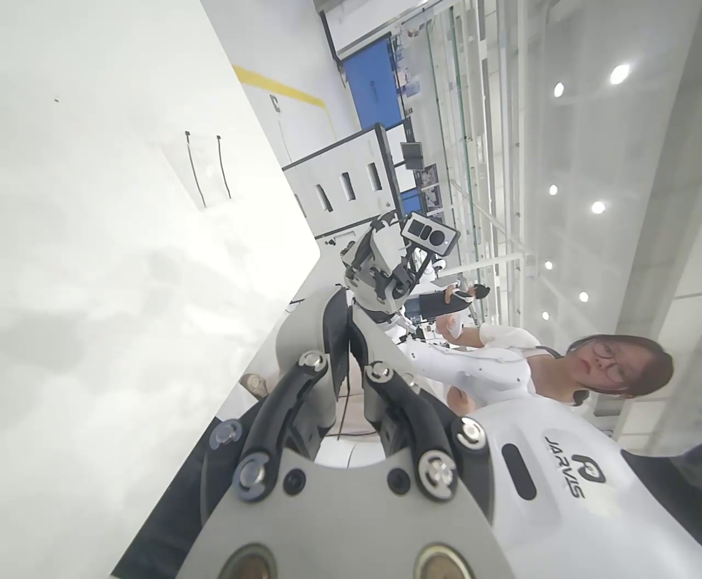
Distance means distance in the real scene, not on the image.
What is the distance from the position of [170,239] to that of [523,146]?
16.846ft

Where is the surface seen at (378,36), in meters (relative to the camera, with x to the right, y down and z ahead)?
(0.450, -3.905, 3.505)

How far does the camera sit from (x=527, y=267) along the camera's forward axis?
437.0 cm

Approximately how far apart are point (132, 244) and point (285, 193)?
1.380ft

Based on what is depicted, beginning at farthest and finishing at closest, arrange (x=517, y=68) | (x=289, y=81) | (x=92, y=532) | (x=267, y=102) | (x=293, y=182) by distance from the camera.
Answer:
(x=517, y=68)
(x=289, y=81)
(x=267, y=102)
(x=293, y=182)
(x=92, y=532)

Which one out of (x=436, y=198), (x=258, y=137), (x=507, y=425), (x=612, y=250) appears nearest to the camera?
(x=507, y=425)

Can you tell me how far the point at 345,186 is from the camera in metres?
1.143

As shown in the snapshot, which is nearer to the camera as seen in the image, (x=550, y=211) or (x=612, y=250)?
(x=612, y=250)

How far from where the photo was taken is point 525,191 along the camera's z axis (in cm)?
397.7

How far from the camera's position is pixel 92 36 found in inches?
10.81

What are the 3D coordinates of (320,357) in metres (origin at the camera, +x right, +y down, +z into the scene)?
(-0.010, 0.019, 0.089)

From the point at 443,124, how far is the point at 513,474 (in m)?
5.192

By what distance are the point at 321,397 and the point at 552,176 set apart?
4906 mm

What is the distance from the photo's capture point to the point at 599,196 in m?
2.919

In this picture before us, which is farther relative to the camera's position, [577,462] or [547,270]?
[547,270]

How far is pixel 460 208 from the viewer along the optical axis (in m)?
4.711

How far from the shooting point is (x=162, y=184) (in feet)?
1.082

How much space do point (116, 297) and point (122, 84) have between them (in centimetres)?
28.0

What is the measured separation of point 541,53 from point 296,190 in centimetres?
427.8

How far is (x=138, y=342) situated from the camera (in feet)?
0.873

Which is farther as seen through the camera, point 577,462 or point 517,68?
point 517,68

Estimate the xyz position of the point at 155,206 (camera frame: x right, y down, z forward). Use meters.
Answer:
(-0.247, -0.129, 0.315)

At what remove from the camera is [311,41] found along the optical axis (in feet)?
10.222
